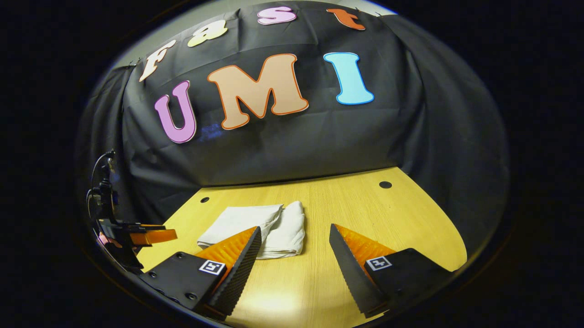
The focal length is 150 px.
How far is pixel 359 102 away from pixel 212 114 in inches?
24.29

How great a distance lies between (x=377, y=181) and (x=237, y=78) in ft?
2.552

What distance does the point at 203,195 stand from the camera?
727mm

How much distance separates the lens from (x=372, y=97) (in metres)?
0.477

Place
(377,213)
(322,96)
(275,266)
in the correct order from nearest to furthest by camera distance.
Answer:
(275,266) < (377,213) < (322,96)

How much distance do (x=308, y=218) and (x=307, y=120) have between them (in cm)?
41.7

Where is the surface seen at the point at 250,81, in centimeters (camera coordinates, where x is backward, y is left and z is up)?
(-46.5, 16.7, 38.7)

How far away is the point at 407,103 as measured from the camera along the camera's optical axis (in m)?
0.457

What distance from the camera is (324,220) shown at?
448mm

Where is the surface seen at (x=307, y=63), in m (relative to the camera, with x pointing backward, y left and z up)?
(-0.435, -0.057, 0.470)

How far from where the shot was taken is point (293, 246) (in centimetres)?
34.1

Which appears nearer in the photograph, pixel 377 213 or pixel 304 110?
pixel 377 213

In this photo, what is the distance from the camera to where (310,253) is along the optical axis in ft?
1.087

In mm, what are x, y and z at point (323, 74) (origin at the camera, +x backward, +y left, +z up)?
(-455, -120, 419)

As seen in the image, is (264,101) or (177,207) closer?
(264,101)

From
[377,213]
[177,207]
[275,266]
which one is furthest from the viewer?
[177,207]

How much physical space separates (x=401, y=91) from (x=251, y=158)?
794 millimetres

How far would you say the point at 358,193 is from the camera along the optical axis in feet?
1.759

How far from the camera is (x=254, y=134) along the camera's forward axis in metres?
0.589

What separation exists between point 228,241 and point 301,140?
1.747 ft

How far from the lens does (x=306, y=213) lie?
49.9 cm

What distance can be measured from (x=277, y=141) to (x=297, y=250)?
46.9 cm

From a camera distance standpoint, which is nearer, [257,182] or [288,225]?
[288,225]
